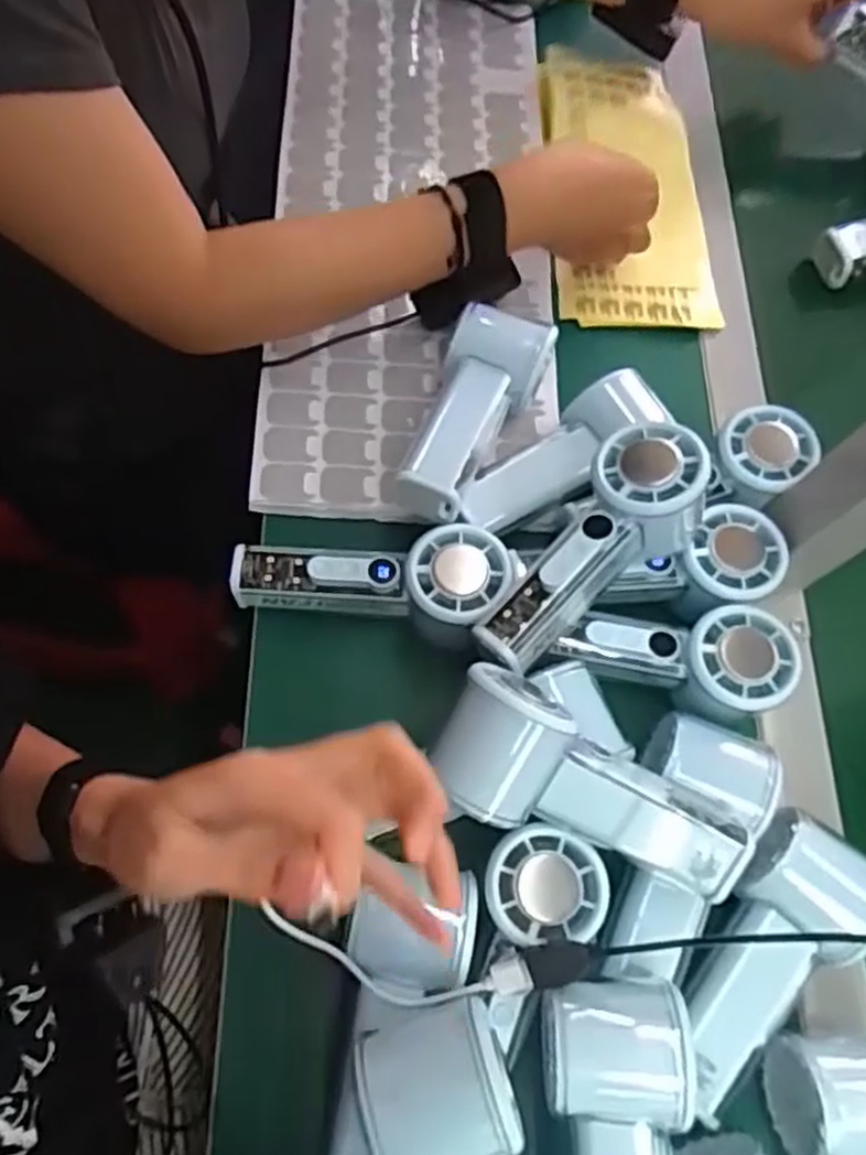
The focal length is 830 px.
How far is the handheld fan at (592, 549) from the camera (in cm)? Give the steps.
Edges: (689, 428), (517, 675)
Physical size ~ 15.9 cm
Size in pixels = sqrt((689 - 517)**2 + (675 - 428)**2) = 301 px
Depth = focal length * physical size / size in pixels = 830 * 15.9 / 301 = 43.8 cm
